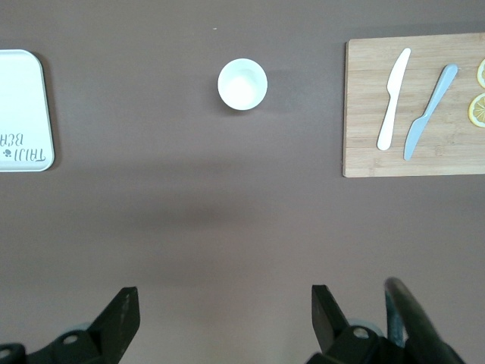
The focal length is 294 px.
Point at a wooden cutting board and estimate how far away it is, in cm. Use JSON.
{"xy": [364, 113], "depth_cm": 51.5}
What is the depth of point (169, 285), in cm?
60.7
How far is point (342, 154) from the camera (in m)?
0.540
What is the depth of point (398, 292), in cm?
10.7
